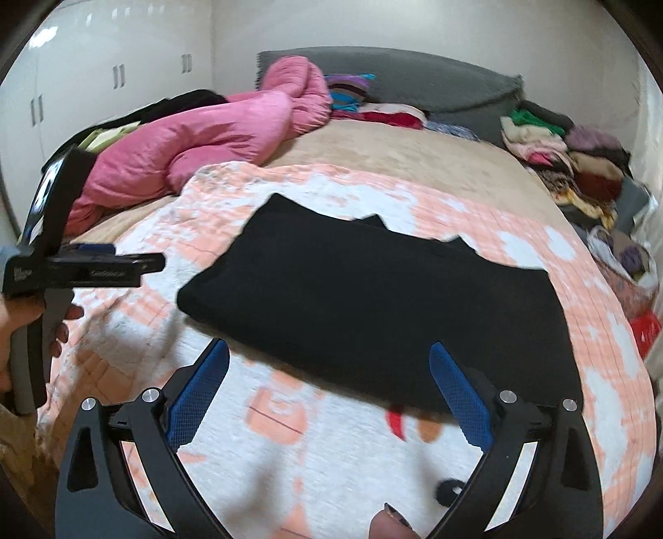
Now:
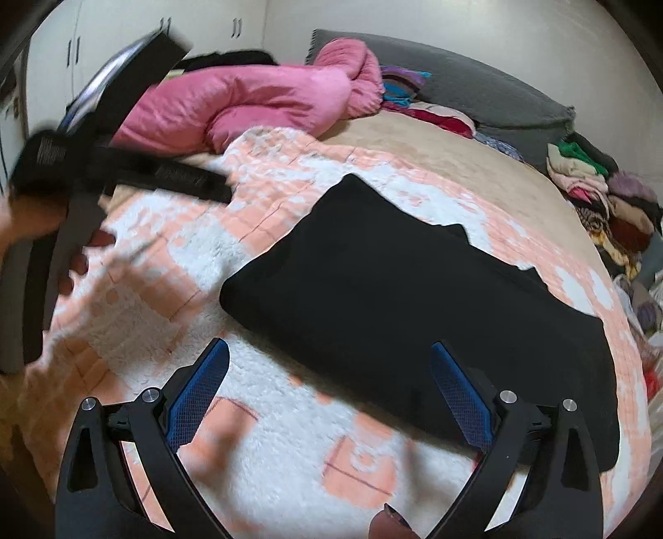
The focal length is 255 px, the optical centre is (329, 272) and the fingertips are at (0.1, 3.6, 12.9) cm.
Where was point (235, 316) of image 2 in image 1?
[192, 316]
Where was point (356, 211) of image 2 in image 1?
[281, 223]
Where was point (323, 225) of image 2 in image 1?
[250, 239]
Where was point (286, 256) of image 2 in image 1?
[222, 267]
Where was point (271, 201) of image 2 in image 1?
[216, 228]
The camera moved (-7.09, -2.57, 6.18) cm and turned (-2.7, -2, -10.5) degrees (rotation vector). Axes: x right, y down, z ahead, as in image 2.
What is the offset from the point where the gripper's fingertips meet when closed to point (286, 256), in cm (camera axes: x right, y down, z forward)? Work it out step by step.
Same point in image 1: (222, 267)
Lens distortion: too large to triangulate
Estimated depth ≈ 20.6 cm
Right of the camera = (x - centre x) × depth / focal length = (286 - 329) × 20.6 / 255 = -3.5 cm
Down from the camera = (y - centre y) × depth / focal length = (256 - 272) × 20.6 / 255 = -1.3 cm
Offset = (right, down, depth) - fingertips = (-3.5, -1.3, 20.6) - (0.1, 3.6, 12.9) = (-3.6, -4.9, 7.7) cm
Would closing now pinch that exact spot? no
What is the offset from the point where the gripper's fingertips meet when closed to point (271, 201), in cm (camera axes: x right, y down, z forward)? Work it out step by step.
Same point in image 1: (216, 228)
Lens distortion: too large to triangulate
Estimated depth ≈ 29.2 cm
Right of the camera ≈ -7.0 cm
Down from the camera ≈ -8.5 cm
Offset = (right, down, depth) - fingertips = (-7.0, -8.5, 29.2) - (0.1, 3.6, 12.9) = (-7.1, -12.1, 16.3) cm
Would closing now pinch that exact spot? no
